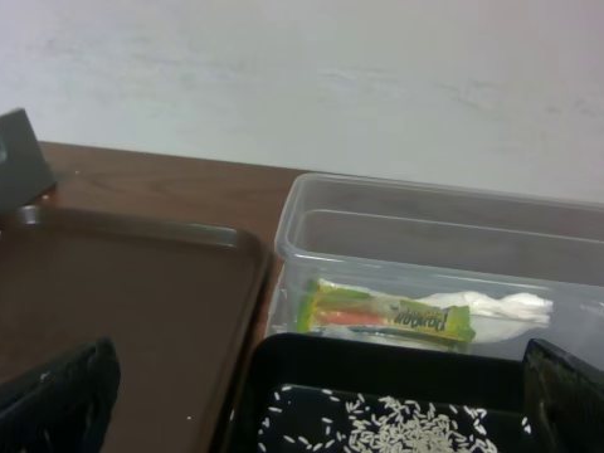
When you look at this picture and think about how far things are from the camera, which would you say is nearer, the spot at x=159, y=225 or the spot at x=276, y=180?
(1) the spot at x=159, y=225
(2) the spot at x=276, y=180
(1) the spot at x=159, y=225

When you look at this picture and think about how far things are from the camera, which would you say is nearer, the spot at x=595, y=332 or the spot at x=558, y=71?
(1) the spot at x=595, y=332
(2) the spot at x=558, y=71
(1) the spot at x=595, y=332

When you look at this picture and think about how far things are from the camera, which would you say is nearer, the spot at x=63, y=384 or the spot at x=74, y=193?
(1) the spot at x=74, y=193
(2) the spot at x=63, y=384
(2) the spot at x=63, y=384

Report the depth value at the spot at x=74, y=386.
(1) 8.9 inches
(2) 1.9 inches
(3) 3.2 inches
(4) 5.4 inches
(3) 3.2 inches

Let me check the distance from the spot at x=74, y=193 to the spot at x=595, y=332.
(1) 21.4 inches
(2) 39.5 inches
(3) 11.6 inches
(1) 21.4 inches

